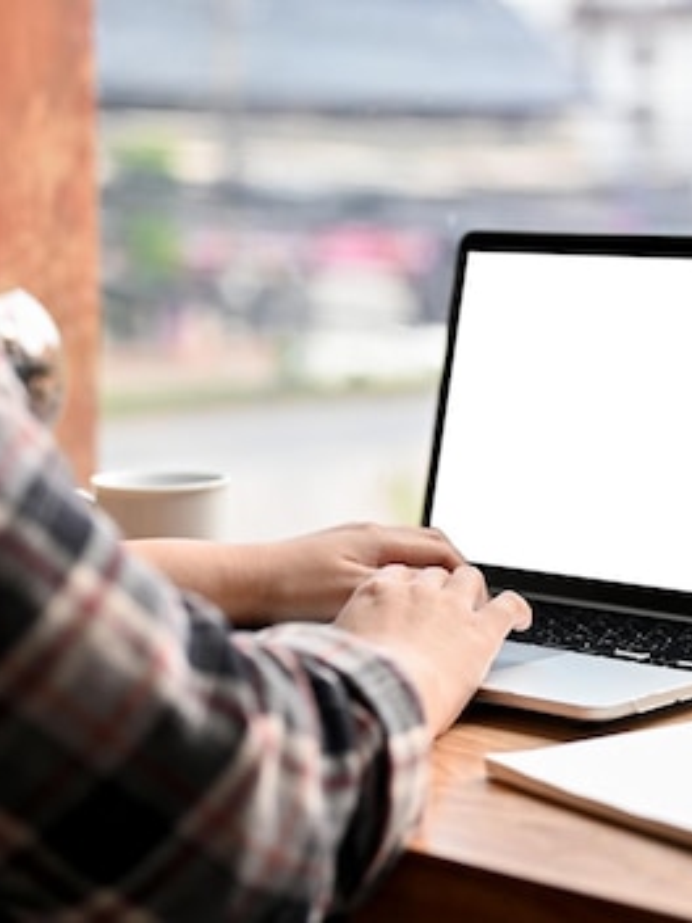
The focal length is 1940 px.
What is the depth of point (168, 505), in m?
1.420
